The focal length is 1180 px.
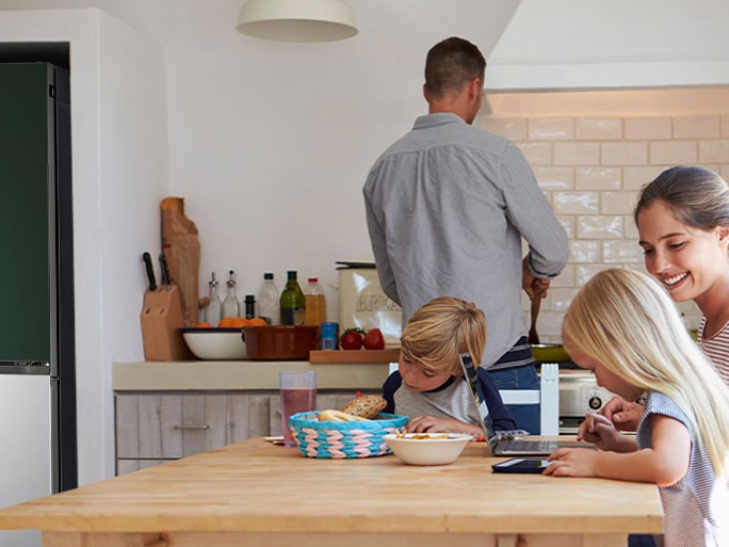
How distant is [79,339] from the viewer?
4060mm

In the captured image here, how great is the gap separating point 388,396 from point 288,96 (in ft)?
7.01

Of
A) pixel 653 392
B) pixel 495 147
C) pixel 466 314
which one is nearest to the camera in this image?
pixel 653 392

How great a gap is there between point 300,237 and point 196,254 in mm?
413

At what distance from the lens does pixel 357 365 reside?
4019 millimetres

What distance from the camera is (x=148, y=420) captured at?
4107mm

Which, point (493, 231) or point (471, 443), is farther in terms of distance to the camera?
point (493, 231)

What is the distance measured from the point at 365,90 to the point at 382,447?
8.83 feet

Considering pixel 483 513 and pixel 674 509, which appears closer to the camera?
pixel 483 513

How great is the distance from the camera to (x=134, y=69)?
4422 mm

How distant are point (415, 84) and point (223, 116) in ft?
2.56

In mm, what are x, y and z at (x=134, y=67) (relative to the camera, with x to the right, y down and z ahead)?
(-861, -771, 4422)

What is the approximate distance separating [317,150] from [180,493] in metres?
3.14

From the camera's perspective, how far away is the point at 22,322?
160 inches

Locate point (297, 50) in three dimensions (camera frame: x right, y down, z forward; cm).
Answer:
(-26, -88, 470)

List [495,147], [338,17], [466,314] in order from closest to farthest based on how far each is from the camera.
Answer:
1. [466,314]
2. [495,147]
3. [338,17]

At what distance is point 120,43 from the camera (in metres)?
4.29

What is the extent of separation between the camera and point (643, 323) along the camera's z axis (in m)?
1.86

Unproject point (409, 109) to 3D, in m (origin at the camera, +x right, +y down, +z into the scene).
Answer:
(0.18, -0.64, 4.63)

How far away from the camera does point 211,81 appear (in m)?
4.75

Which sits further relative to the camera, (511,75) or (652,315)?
(511,75)

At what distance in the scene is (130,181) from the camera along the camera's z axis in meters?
4.32

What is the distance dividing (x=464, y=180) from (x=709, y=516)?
1527mm
